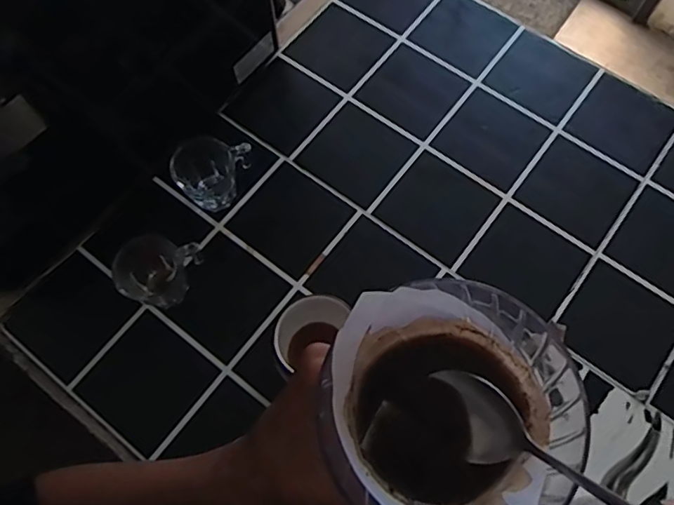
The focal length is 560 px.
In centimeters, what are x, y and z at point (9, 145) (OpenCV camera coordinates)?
(-28.0, -9.2, 47.5)

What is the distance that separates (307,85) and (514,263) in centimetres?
28.5

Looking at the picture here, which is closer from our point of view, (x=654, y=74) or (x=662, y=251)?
(x=662, y=251)

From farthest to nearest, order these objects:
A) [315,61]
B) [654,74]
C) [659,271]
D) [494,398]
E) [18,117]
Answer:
[654,74]
[315,61]
[659,271]
[18,117]
[494,398]

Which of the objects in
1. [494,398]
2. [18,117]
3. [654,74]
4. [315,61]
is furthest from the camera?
[654,74]

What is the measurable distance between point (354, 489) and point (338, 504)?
69 millimetres

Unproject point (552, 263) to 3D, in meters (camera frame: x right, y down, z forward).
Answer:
(0.206, 0.010, 0.532)

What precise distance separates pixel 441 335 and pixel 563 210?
1.074 feet

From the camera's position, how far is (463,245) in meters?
0.538

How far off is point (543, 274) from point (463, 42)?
27.8cm

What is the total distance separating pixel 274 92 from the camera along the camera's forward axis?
597mm

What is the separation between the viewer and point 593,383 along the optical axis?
488 mm

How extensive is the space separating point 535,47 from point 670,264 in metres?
0.273

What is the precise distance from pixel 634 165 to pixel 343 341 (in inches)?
17.92

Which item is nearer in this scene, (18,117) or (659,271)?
(18,117)

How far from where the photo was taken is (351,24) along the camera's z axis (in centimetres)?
63.4

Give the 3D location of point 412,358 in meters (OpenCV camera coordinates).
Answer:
(0.039, 0.054, 0.285)

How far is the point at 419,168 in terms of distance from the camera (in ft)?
1.854

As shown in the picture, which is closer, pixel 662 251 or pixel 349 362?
pixel 349 362

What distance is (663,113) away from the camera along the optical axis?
58.4cm

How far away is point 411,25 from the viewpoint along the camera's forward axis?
2.074ft

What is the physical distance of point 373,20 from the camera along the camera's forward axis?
2.105 ft

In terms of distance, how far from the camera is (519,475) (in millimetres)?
247
